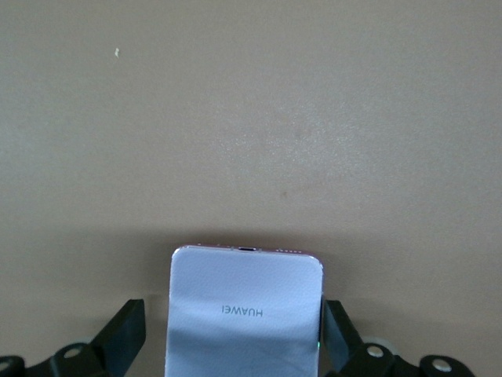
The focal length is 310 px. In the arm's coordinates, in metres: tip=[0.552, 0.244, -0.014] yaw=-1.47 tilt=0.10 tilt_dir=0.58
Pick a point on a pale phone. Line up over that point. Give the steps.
Pale phone: pixel (245, 316)
Going straight down, the gripper lands at: (234, 307)
Offset right in the picture ≈ 0.007 m
Offset up in the picture ≈ 0.002 m
Picture right, in the arm's axes = (cos(yaw), sin(yaw)) = (cos(-1.47), sin(-1.47)) = (0.101, -0.995)
Picture up, in the arm's axes = (-sin(yaw), cos(yaw)) = (0.995, 0.101)
Move = offset right × picture right + offset up × picture up = 0.007 × (0.101, -0.995) + 0.002 × (0.995, 0.101) = (0.003, -0.007) m
Target = tip + move = (0.552, 0.244) + (0.003, -0.007) = (0.555, 0.237) m
Distance to move = √(0.003² + (-0.007)²) = 0.008 m
Lined up before the move (within 0.02 m)? 0.008 < 0.02, so yes
